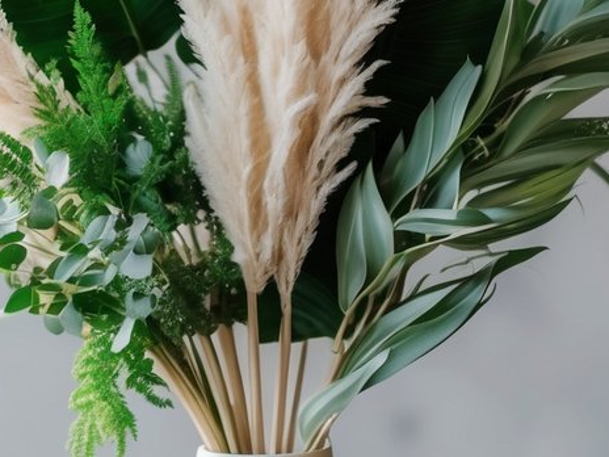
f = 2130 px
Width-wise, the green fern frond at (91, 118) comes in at 4.7 centimeters.
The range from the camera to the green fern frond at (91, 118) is 115.1 centimeters.
